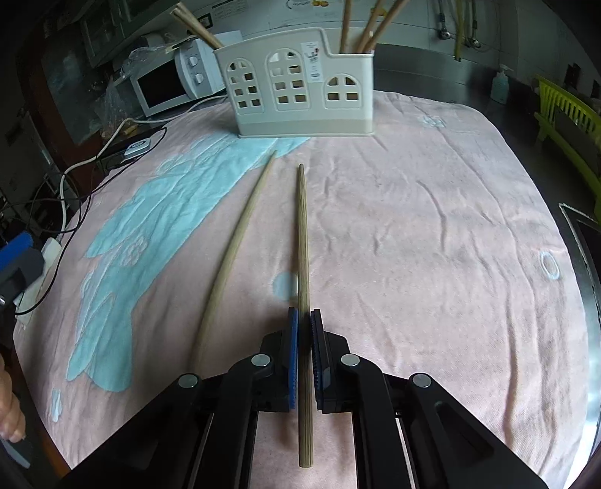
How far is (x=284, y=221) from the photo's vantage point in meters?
0.186

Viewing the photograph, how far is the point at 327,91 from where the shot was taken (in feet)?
0.751

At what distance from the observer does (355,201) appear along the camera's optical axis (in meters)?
0.188

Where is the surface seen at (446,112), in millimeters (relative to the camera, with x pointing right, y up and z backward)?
(262, 243, -313)

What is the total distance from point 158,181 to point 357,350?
32.3 centimetres

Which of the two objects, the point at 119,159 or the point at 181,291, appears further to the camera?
the point at 119,159

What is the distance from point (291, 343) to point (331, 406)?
0.031m

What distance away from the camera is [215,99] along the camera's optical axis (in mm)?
637

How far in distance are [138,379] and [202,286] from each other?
0.295 feet

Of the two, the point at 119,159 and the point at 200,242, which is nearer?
the point at 200,242

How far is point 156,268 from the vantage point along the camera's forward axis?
17.9 centimetres

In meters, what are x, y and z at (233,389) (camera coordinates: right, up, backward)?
(-0.020, -0.043, -0.058)

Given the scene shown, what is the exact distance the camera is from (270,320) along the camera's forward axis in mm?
135

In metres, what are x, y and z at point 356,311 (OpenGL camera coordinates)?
(0.033, -0.039, -0.130)

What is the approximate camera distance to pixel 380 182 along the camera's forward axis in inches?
7.85

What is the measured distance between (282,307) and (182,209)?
0.159 metres

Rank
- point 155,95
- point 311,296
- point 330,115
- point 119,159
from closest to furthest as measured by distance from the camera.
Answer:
point 311,296 < point 330,115 < point 119,159 < point 155,95

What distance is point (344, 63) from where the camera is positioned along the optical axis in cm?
19.7

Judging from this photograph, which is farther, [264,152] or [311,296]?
[264,152]

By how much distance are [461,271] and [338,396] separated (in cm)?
12.5

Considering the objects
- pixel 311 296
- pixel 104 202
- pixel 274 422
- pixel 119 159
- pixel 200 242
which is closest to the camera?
pixel 274 422

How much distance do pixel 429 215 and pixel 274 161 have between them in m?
0.171

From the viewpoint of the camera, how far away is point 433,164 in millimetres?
210
